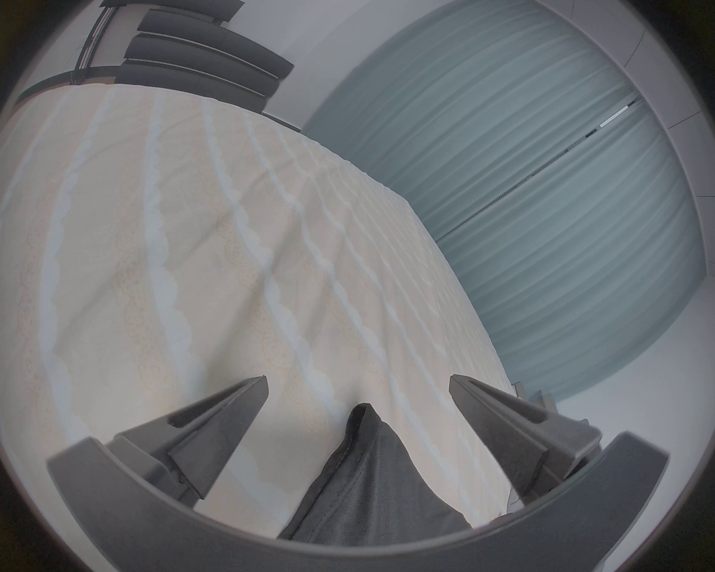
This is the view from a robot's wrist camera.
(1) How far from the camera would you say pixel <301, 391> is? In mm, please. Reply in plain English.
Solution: From the lens, pixel <301, 391> is about 120 mm away.
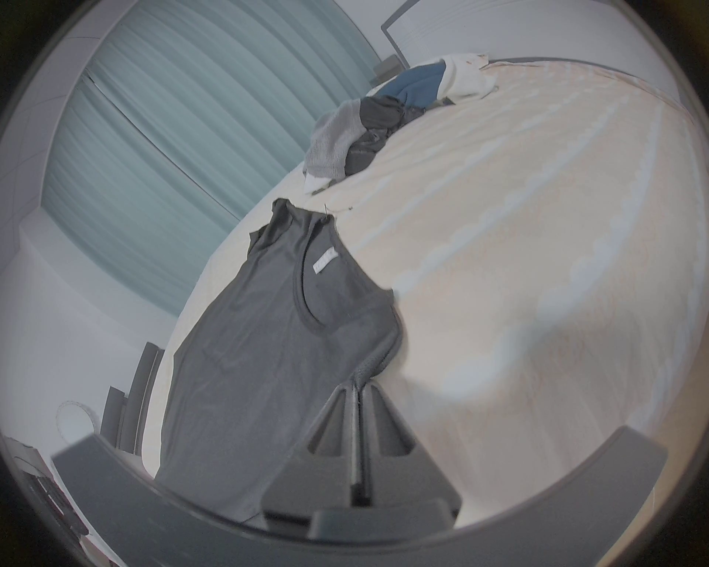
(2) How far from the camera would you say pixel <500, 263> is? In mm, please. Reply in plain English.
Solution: From the lens, pixel <500, 263> is about 100 mm away.
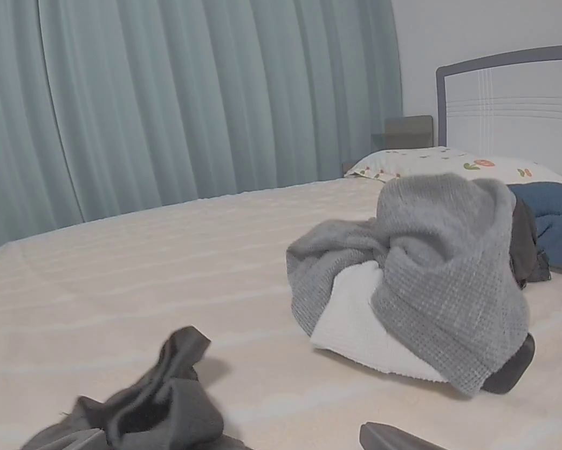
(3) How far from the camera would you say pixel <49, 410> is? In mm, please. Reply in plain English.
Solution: From the lens, pixel <49, 410> is about 128 mm away.
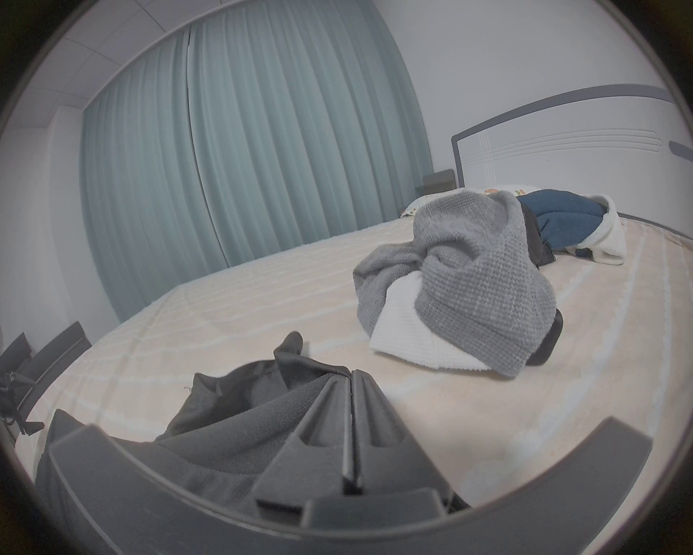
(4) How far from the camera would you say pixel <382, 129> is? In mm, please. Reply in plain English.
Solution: From the lens, pixel <382, 129> is about 1159 mm away.
